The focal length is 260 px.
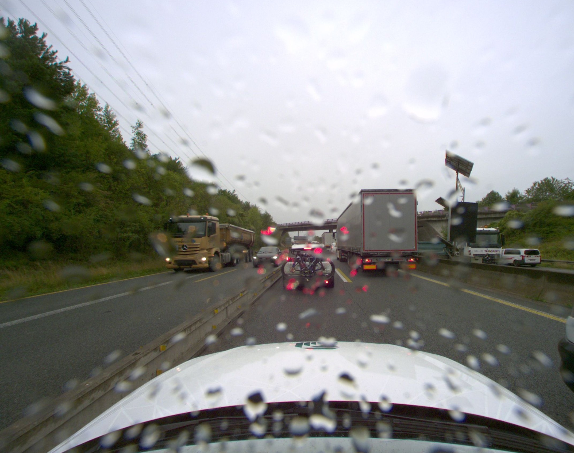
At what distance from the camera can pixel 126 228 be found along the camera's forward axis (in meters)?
18.5

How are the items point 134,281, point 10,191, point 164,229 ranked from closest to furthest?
point 134,281 < point 10,191 < point 164,229

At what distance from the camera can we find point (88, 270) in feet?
48.8

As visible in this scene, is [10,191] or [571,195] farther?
[571,195]

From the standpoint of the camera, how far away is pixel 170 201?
100 ft

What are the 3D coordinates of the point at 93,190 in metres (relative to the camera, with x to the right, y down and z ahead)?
(-11.58, -2.09, 17.31)

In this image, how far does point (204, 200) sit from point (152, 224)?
22.1m

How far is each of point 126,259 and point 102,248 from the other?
1.81 m

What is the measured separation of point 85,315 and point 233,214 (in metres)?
43.6

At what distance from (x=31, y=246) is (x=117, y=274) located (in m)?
4.30

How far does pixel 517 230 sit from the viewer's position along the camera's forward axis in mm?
36809

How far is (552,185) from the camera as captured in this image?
4959 centimetres

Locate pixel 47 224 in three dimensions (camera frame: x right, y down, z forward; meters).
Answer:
(-11.42, -0.04, 13.90)

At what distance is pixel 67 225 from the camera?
14201 mm

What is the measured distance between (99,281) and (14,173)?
9.17 meters

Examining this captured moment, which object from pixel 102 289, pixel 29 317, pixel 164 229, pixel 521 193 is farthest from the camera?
pixel 521 193

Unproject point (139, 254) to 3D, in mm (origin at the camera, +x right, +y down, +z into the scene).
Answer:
(-10878, 2119, 20636)

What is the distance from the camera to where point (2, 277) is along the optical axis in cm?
1122

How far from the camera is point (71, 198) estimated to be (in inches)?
691

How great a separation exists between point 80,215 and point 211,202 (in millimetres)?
23060

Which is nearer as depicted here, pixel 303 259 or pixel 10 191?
pixel 303 259

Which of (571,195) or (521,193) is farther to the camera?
(521,193)

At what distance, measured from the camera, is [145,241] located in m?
21.5
